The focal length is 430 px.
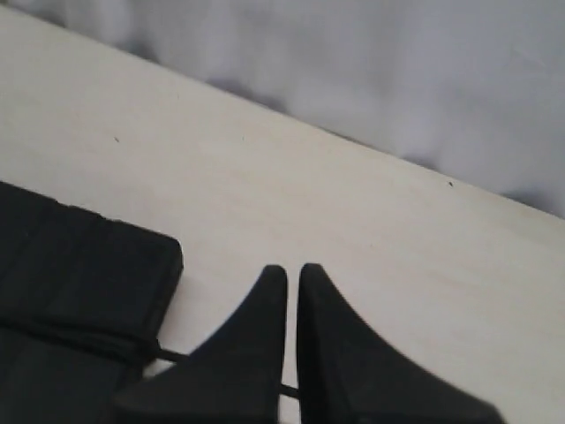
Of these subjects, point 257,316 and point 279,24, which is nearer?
point 257,316

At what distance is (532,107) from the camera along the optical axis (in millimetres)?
519

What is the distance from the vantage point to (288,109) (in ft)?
2.01

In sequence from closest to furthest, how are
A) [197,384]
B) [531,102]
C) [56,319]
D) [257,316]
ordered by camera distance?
[197,384]
[257,316]
[56,319]
[531,102]

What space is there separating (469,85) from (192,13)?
349 millimetres

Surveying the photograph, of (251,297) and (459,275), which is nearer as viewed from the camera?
(251,297)

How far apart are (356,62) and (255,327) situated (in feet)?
1.64

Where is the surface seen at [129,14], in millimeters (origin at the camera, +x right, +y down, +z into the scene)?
(-199, -236, 574)

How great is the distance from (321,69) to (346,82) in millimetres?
36

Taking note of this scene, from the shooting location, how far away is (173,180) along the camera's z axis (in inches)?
19.68

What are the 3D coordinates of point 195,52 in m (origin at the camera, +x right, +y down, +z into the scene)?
(-0.116, -0.192, 0.588)

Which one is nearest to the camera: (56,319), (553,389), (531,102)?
(56,319)

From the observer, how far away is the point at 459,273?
51.9cm

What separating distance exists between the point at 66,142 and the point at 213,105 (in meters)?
0.19

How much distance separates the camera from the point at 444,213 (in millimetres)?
576

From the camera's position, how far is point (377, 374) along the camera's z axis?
0.214 feet

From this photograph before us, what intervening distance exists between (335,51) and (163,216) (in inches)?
11.19

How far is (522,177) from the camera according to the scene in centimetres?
59.2

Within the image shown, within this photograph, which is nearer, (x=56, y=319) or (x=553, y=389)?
(x=56, y=319)

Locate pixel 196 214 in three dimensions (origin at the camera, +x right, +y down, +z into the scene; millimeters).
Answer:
(-94, 21, 479)

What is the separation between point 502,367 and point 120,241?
0.40 meters

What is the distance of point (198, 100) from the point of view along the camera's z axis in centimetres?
59.2

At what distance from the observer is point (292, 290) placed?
45.0cm
